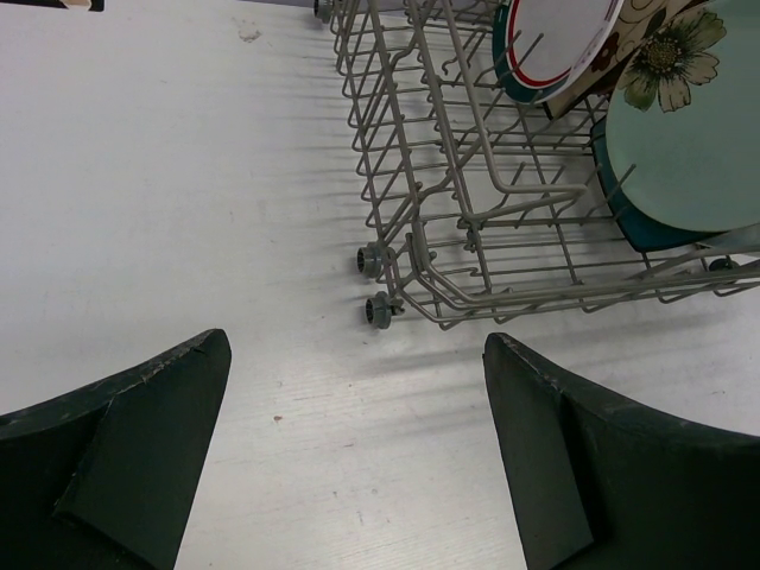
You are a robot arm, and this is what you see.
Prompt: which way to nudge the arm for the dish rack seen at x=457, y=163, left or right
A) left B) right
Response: B) right

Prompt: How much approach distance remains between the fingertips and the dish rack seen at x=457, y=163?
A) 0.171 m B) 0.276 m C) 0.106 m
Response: A) 0.171 m

